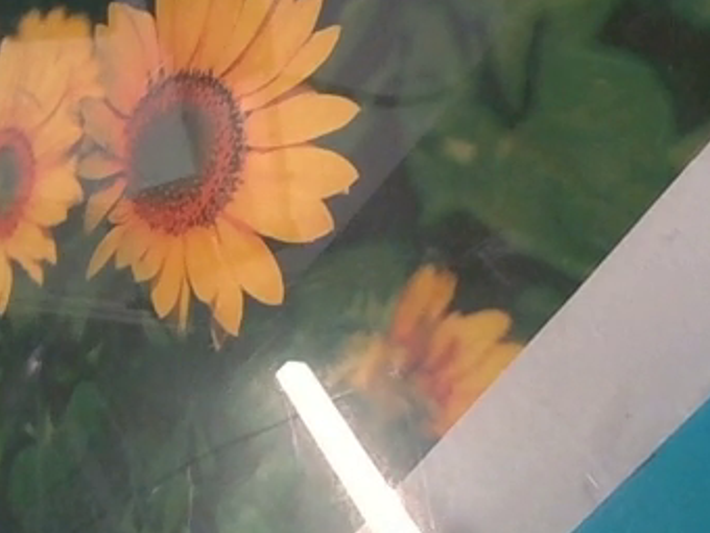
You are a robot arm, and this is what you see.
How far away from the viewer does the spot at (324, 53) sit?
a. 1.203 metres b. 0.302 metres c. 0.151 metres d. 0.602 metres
c
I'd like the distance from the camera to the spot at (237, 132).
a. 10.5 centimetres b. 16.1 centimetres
b
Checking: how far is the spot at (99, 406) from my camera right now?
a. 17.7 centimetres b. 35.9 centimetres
a
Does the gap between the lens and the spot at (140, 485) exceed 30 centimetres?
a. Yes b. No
b
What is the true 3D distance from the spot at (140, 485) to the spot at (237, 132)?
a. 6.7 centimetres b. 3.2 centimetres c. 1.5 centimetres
a
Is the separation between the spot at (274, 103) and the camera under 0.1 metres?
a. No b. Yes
a
